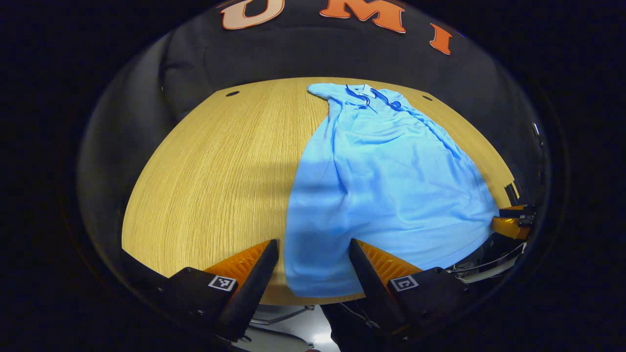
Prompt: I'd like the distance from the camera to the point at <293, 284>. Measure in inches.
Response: Approximately 4.8in

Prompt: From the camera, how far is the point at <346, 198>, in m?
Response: Approximately 0.181m

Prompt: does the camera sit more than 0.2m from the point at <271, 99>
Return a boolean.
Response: True

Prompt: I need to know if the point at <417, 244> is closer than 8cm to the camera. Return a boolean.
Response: False

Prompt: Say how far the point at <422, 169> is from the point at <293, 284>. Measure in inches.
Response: Approximately 10.0in

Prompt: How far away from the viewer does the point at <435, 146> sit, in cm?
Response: Approximately 24.7cm

